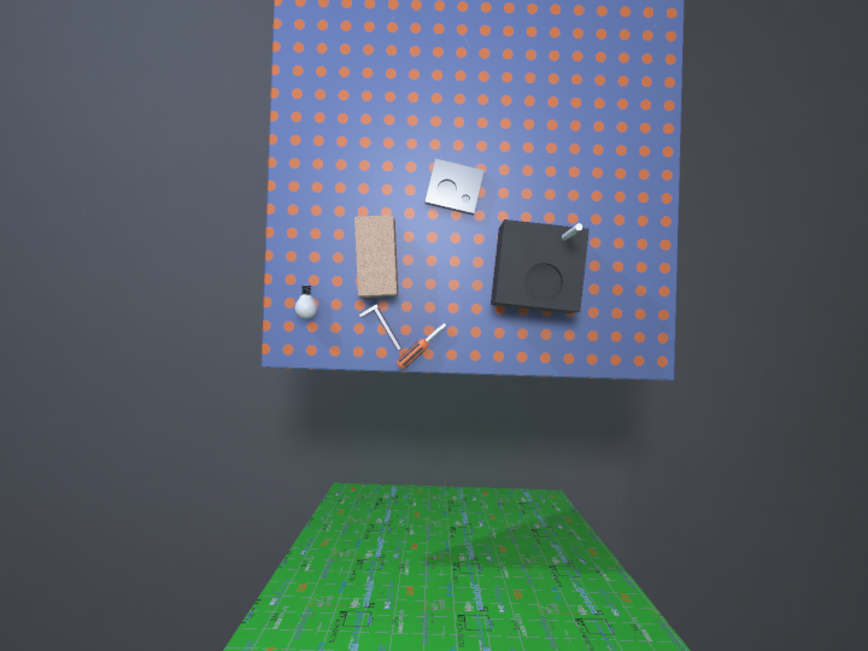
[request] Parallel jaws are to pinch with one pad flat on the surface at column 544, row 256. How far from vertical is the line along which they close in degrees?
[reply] Around 1°.
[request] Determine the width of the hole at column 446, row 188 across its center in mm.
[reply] Around 27 mm.
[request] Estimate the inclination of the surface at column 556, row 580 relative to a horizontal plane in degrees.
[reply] Around 90°.
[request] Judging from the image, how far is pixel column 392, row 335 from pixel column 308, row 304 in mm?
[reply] Around 123 mm.
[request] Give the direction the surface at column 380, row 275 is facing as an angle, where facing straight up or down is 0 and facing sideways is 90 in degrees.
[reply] Around 0°.
